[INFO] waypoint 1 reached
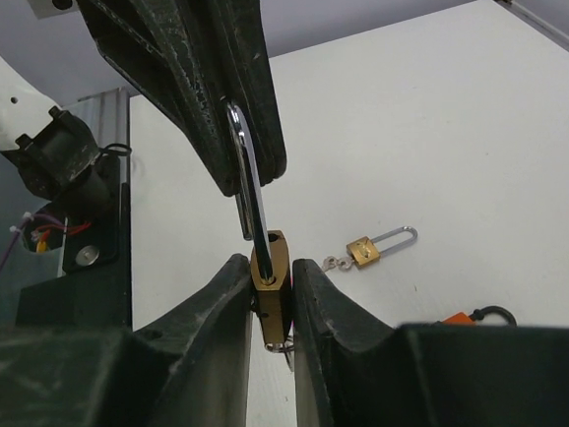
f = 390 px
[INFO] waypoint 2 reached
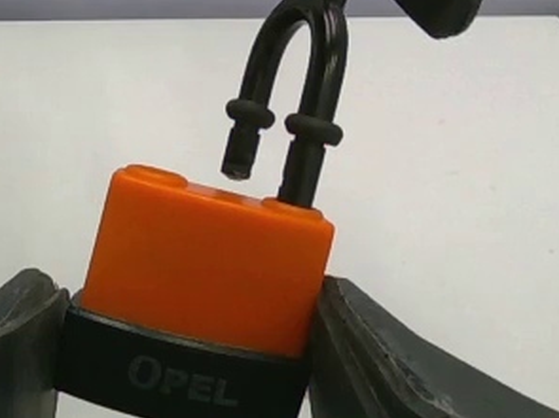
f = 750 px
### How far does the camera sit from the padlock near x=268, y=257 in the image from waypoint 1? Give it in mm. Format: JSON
{"answer_mm": 117}

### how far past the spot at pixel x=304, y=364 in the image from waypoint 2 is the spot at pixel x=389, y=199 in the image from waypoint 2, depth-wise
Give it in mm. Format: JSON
{"answer_mm": 477}

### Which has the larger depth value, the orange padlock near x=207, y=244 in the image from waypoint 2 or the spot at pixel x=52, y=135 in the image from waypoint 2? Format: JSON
{"answer": "spot at pixel x=52, y=135 in the image from waypoint 2"}

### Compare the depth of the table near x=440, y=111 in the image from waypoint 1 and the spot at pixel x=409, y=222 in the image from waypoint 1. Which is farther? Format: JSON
{"answer": "table near x=440, y=111 in the image from waypoint 1"}

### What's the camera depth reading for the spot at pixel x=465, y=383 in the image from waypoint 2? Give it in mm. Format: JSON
{"answer_mm": 92}

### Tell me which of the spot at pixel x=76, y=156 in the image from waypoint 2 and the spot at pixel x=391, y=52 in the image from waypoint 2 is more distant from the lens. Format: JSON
{"answer": "spot at pixel x=391, y=52 in the image from waypoint 2"}

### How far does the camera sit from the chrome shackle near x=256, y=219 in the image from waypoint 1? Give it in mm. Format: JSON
{"answer_mm": 110}

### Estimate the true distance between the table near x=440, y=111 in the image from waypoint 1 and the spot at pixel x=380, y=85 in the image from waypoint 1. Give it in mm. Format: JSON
{"answer_mm": 107}

